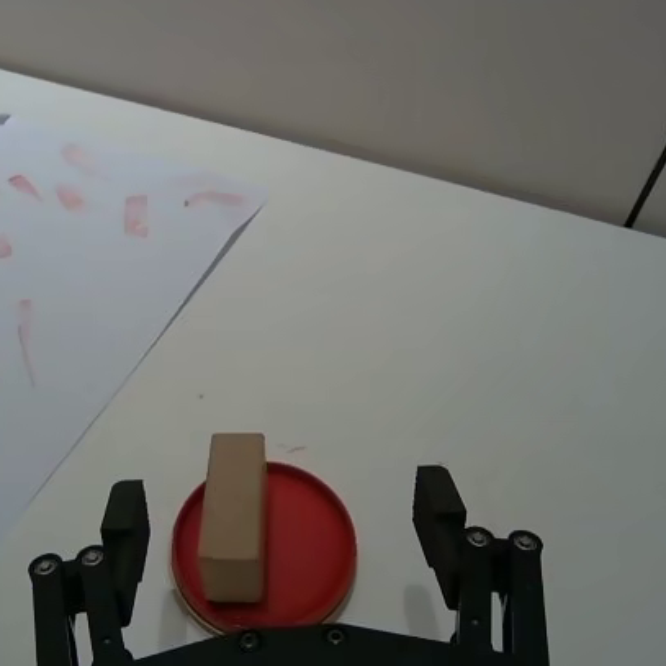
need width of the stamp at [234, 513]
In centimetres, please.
Looks like 2.1 cm.
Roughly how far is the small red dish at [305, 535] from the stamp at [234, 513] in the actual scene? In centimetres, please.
I get 4.2 cm.
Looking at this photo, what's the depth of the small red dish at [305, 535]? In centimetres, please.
I'd estimate 24.0 cm.
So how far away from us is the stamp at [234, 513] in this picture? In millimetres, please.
Around 210 mm.
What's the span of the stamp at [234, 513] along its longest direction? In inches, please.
Probably 2.2 in.
